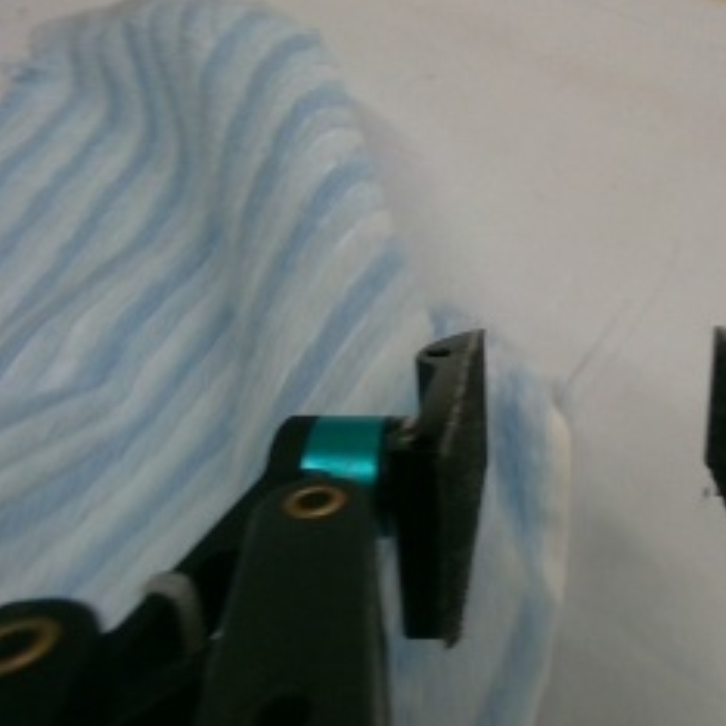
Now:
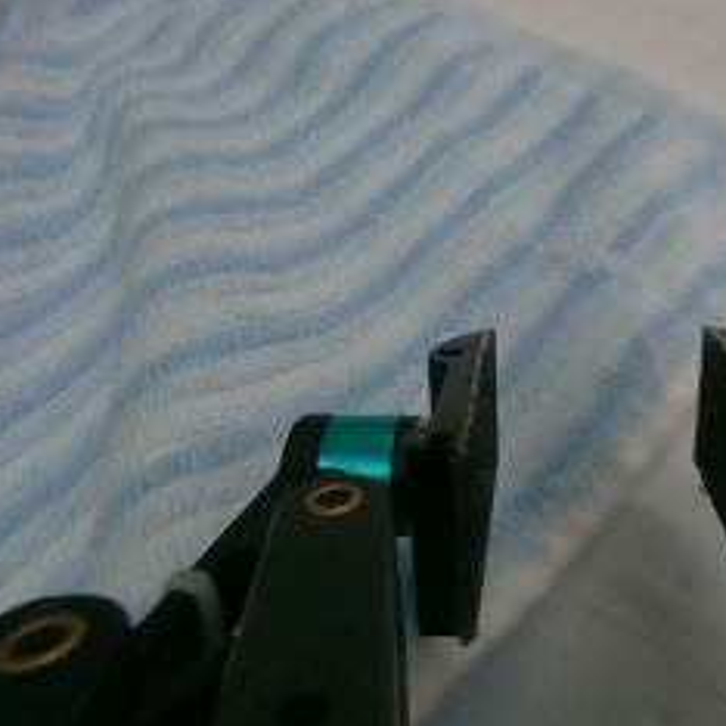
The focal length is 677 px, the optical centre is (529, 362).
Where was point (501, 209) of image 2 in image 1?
[561, 290]
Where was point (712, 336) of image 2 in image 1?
on the gripper
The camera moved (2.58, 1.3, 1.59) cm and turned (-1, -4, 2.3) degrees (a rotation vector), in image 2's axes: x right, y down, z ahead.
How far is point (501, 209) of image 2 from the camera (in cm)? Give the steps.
In image 1: (561, 290)
Lens distortion: small
Corrected for the turn = (561, 290) rotated by (1, 4, -2.3) degrees = (606, 275)
Disparity in x = 606 − 501 = 105 px
Pixels from centre = 606 − 529 = 77 px
Depth = (focal length × move right − pixels from centre × move ahead) ÷ disparity = (677 × 2.58 − 77 × 1.59) ÷ 105 = (1746.66 − 122.43) ÷ 105 = 1624.23 ÷ 105 = 15.5 cm
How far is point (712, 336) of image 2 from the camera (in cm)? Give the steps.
In image 1: it moves with the camera, so can't triangulate
Depth ≈ 9.5 cm
